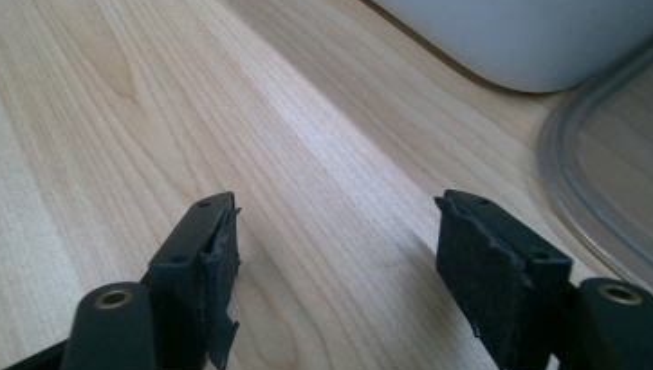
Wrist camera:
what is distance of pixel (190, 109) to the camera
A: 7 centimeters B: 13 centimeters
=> B
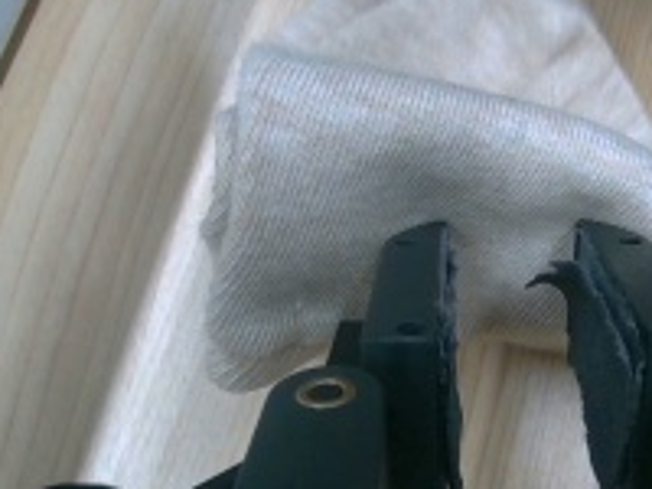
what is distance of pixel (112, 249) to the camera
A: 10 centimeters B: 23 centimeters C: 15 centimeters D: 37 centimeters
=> C
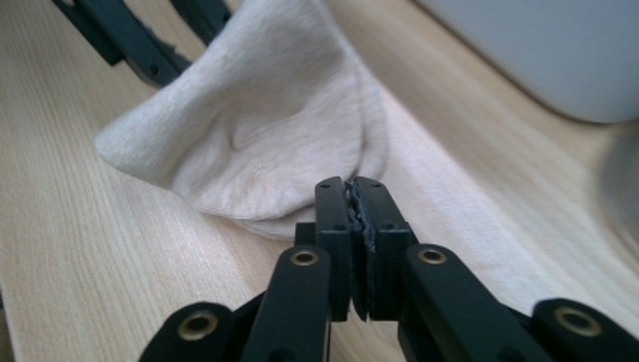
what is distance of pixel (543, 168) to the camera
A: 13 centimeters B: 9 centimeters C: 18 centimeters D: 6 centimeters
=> A
